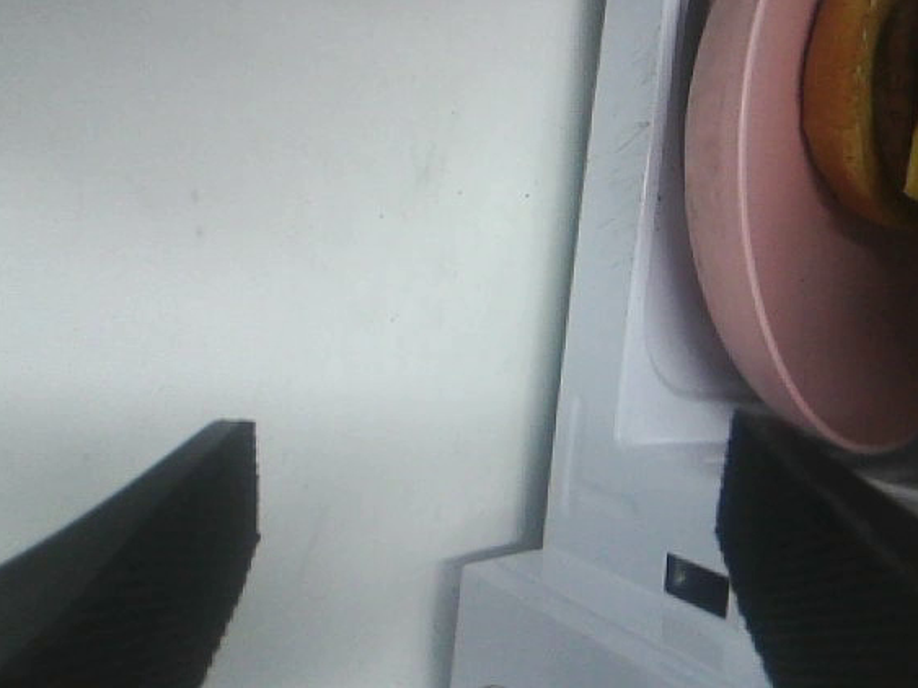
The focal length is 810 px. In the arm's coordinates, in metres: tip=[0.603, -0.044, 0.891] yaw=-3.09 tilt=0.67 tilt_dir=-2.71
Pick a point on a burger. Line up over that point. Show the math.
Burger: at (900, 87)
Spot straight below the gripper: (190, 323)
Error right in the picture ≈ 0.212 m
Error up in the picture ≈ 0.071 m
Picture right, in the arm's axes = (cos(yaw), sin(yaw)) = (cos(-3.09), sin(-3.09)) = (-0.999, -0.052)
Picture up, in the arm's axes = (-sin(yaw), cos(yaw)) = (0.052, -0.999)
Move = error right × picture right + error up × picture up = 0.212 × (-0.999, -0.052) + 0.071 × (0.052, -0.999) = (-0.208, -0.082) m
New position = tip + move = (0.603, -0.044) + (-0.208, -0.082) = (0.395, -0.126) m
Length of the move = √((-0.208)² + (-0.082)²) = 0.224 m
Lined up before the move (within 0.02 m)? 0.224 ≥ 0.02, so no
